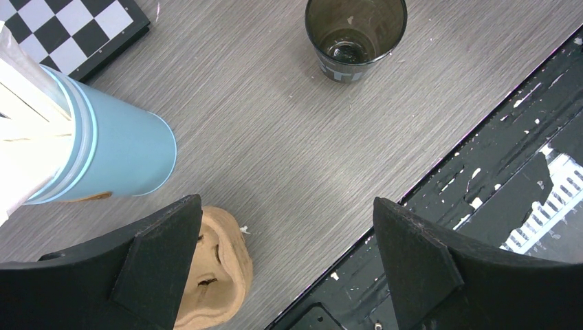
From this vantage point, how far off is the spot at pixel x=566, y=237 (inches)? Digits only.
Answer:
12.5
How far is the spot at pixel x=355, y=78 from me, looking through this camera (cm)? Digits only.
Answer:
31.7
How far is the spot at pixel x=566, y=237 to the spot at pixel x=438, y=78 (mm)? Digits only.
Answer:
221
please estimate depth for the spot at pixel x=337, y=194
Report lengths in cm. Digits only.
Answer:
34.3
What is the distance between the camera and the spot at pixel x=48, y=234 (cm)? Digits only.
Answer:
36.6
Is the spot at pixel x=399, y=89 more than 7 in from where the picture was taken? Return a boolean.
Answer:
true
